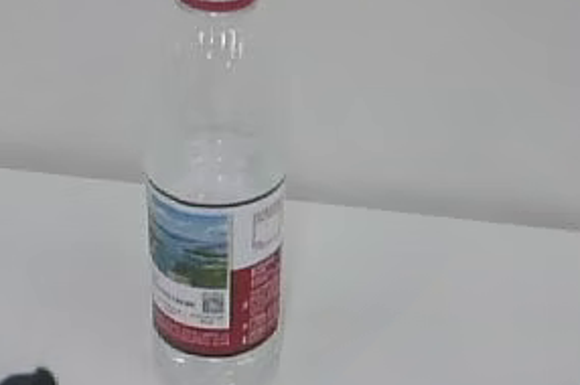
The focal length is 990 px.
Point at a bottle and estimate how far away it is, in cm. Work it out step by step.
Pixel: (215, 187)
Endpoints: (145, 174), (284, 174)
Apparent size = 284 - 145 = 139 px
Physical size ≈ 6.0 cm
Depth = focal length · physical size / apparent size = 990 · 6.0 / 139 = 42.7 cm
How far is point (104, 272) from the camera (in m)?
0.566
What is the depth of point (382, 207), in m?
0.665
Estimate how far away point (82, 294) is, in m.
0.550
